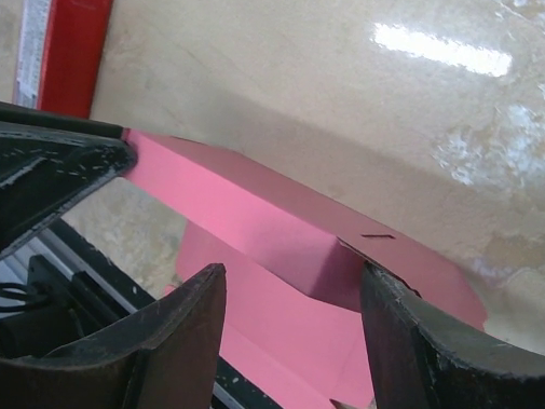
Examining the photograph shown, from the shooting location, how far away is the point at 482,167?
0.182m

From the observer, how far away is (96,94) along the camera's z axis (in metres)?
0.366

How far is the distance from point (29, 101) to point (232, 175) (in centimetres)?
25.3

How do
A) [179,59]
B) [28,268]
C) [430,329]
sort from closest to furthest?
[430,329]
[179,59]
[28,268]

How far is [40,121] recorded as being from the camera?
0.653 ft

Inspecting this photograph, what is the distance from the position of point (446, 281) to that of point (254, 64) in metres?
0.167

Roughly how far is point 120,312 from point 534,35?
1.171 feet

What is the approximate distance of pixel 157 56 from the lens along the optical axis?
0.314 m

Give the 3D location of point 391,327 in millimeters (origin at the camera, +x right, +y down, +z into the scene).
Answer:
(28, 29, 97)

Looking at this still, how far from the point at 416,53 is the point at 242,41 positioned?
0.111m

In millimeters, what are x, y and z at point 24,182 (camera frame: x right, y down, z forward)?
(-106, -9, 186)

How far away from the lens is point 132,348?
0.247 ft

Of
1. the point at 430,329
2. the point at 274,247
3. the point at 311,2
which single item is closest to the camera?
the point at 430,329

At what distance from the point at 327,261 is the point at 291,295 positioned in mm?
115

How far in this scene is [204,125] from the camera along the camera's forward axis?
289 millimetres

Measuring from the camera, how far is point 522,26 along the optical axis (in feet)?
0.553

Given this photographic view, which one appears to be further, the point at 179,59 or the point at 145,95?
the point at 145,95

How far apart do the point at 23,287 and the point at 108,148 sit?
13.03 inches

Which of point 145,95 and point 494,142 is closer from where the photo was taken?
point 494,142

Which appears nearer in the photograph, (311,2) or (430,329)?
(430,329)

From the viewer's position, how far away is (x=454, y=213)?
0.191m

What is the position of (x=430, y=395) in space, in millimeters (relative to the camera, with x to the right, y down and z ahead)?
(27, 32, 69)

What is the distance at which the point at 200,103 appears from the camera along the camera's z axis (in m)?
0.289
